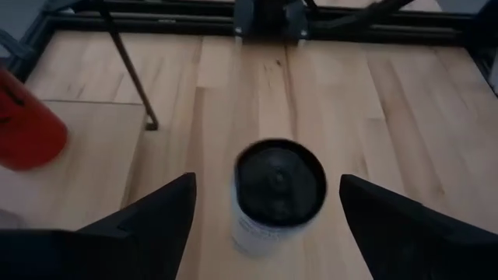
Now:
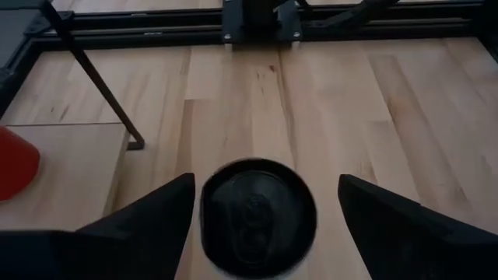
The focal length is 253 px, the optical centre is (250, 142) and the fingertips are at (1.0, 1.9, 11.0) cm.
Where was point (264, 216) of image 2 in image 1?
[286, 184]
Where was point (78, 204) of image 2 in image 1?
[103, 177]
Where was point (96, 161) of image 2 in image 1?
[118, 139]
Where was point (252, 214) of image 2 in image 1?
[279, 184]
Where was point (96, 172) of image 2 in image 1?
[120, 148]
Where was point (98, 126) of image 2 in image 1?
[120, 106]
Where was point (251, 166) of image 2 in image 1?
[275, 144]
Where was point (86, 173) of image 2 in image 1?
[110, 149]
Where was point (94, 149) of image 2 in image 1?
[117, 128]
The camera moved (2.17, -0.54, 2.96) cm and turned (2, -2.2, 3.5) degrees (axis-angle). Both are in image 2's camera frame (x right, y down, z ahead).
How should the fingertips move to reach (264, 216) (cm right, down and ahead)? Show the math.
Same point in image 1: (286, 184)
Lens distortion: small
With the camera's turn undone = (286, 184) rotated by (-2, 2.2, -3.5) degrees = (299, 191)
Parallax in x = 299 − 264 = 35 px
Pixels from centre = 299 − 250 = 49 px
Depth = (focal length × move right − pixels from centre × move ahead) / parallax = (253 × 2.17 − 49 × 2.96) / 35 = (549.01 − 145.04) / 35 = 403.97 / 35 = 11.5 cm
Right of the camera = (x − centre x) × depth / focal length = (264 − 250) × 11.5 / 253 = 0.6 cm
Down from the camera = (y − centre y) × depth / focal length = (216 − 142) × 11.5 / 253 = 3.4 cm
From the fingertips = (right, down, depth) − fingertips = (0.6, 3.4, 11.5) − (1.0, 1.9, 11.0) = (-0.4, 1.5, 0.5) cm
Between the fingers? maybe
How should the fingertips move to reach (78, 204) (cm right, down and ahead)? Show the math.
Same point in image 1: (103, 177)
Lens distortion: small
With the camera's turn undone = (103, 177) rotated by (-2, 2.2, -3.5) degrees = (118, 194)
Parallax in x = 118 − 78 = 40 px
Pixels from centre = 118 − 250 = -132 px
Depth = (focal length × move right − pixels from centre × move ahead) / parallax = (253 × 2.17 − (-132) × 2.96) / 40 = (549.01 − (-390.72)) / 40 = 939.73 / 40 = 23.5 cm
Right of the camera ≈ -16.2 cm
Down from the camera ≈ 5.9 cm
From the fingertips = (right, down, depth) − fingertips = (-16.2, 5.9, 23.5) − (1.0, 1.9, 11.0) = (-17.2, 4.0, 12.5) cm
Between the fingers? no
